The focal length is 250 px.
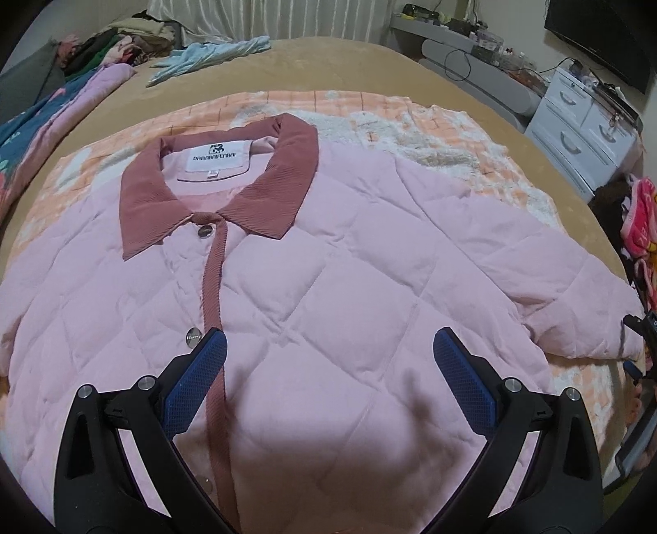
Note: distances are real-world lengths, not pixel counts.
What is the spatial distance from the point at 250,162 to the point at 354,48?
3.555ft

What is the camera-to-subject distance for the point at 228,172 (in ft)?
0.780

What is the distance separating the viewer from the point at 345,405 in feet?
0.429

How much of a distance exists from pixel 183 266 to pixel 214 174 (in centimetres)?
11.3

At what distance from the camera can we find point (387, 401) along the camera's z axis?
0.133 meters

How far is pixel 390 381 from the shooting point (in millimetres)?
140

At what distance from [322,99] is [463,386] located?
0.443 metres

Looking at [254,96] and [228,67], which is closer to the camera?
[254,96]

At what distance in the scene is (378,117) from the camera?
355 mm

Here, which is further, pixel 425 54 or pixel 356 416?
pixel 425 54

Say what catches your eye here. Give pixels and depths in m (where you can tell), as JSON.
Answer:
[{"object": "pink quilted jacket", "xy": [337, 296], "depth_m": 0.171}, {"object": "white dresser", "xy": [582, 123]}, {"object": "light blue garment", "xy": [214, 54]}]

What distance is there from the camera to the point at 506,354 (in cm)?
14.1

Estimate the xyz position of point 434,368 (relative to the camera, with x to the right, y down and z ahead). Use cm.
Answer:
(7.0, 7.0, 14.4)

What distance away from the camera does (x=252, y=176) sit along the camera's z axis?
9.24 inches

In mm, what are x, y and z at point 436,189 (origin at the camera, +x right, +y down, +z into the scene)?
(112, -74, 237)

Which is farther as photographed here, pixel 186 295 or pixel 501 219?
pixel 501 219

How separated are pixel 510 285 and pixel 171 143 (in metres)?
0.405

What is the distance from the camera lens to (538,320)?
153 millimetres
